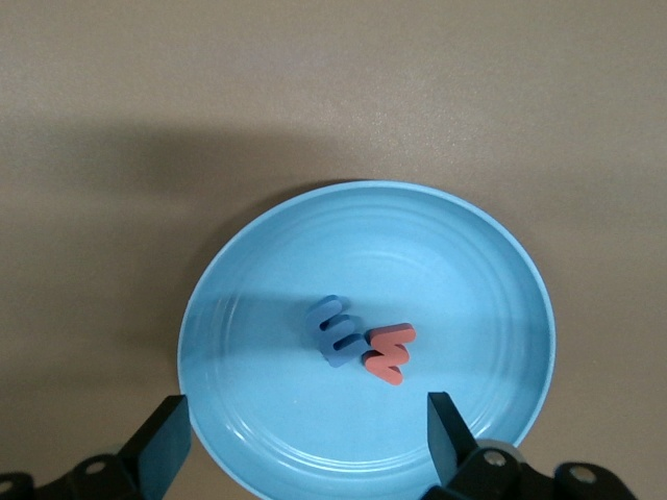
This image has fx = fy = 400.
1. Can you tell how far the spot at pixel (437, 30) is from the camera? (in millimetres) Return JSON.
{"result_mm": 193}
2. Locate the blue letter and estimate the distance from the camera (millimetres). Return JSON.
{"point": [337, 330], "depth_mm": 217}
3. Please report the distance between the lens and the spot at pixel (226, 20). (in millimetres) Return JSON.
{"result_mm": 187}
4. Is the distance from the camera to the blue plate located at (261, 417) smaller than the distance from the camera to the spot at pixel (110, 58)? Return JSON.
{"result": false}
